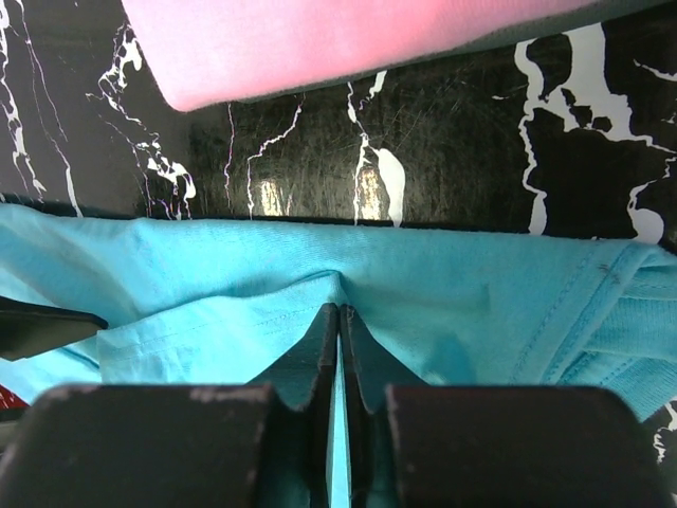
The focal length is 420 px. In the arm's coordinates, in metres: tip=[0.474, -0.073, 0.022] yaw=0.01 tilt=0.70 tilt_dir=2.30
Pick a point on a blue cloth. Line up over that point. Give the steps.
Blue cloth: at (203, 301)
Spot straight below the gripper: (350, 301)
Offset right in the image: about -0.072 m
Offset up in the image: about -0.013 m
Image right, in the arm's axes = (cos(yaw), sin(yaw)) = (cos(0.01), sin(0.01)) = (1.000, 0.010)
Image up, in the arm's axes = (-sin(yaw), cos(yaw)) = (-0.010, 1.000)
Move = offset right * image right + offset up * image up = -0.072 * (1.000, 0.010) + (-0.013) * (-0.010, 1.000) = (-0.072, -0.014) m
New position = tip + move = (0.474, -0.073) + (-0.072, -0.014) = (0.402, -0.087) m
Distance to move = sqrt((-0.072)^2 + (-0.014)^2) = 0.073 m
Lined up before the move (within 0.02 m)? 0.073 >= 0.02, so no
